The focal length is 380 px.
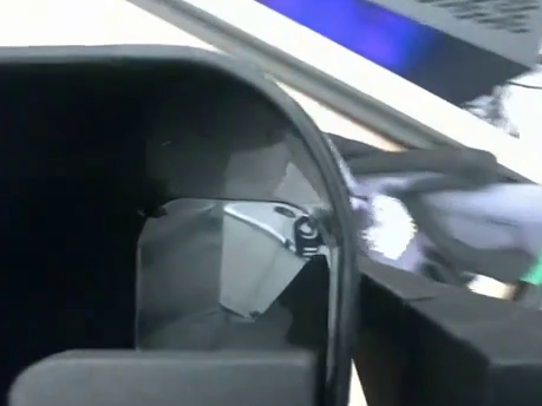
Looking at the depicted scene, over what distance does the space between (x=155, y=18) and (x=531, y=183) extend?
0.296 m

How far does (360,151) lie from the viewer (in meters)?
0.270

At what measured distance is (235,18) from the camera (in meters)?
0.273

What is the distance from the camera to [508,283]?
0.260m

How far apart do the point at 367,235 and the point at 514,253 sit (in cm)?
9.7

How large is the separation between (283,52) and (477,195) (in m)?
0.164

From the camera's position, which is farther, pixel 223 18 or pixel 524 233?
pixel 223 18

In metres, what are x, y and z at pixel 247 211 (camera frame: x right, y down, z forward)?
(-0.013, 0.005, 0.220)

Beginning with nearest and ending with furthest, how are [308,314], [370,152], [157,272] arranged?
[308,314] → [157,272] → [370,152]

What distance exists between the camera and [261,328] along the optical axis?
2.56 inches

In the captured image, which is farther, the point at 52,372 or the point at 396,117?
the point at 396,117

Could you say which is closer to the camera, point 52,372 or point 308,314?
point 52,372

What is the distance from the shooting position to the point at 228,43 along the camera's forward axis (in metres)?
0.284

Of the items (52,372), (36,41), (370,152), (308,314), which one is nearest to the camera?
(52,372)

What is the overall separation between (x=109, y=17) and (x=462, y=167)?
28.1cm

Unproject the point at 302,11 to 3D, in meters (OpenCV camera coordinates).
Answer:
(0.024, -0.143, 0.283)

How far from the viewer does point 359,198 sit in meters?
0.258

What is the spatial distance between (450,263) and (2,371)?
10.24 inches

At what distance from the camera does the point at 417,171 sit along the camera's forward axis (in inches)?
9.94

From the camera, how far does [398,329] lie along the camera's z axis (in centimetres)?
6.2

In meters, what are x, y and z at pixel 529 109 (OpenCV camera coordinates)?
(0.196, -0.071, 0.275)

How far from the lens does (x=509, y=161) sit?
252mm

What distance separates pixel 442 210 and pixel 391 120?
7.1 centimetres
